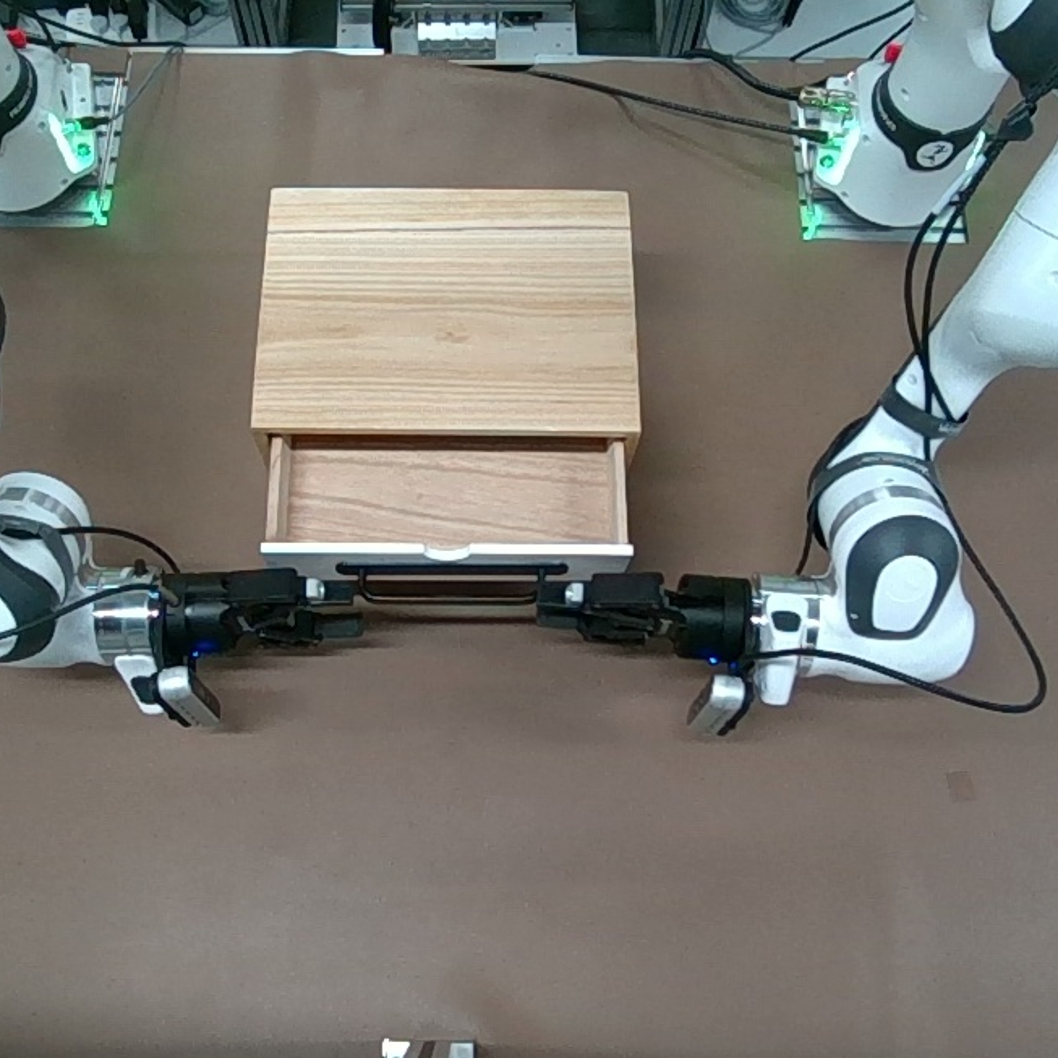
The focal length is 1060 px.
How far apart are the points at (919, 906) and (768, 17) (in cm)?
196.3
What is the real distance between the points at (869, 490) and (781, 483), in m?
0.30
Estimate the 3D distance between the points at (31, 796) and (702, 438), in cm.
79.8
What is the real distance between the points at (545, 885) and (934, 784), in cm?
40.0
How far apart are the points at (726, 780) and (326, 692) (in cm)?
41.2
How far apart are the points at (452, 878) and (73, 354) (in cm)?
72.3
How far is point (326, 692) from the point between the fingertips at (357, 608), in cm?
16.2
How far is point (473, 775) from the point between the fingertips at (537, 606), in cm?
21.8
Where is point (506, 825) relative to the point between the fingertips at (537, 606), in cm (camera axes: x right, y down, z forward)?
-2.1, 21.7, 10.8
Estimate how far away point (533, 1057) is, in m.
0.96
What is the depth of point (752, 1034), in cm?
97.4
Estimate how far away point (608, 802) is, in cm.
104.5
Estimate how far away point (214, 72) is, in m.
1.34
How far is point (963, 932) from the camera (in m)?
1.00
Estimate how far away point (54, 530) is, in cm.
85.7
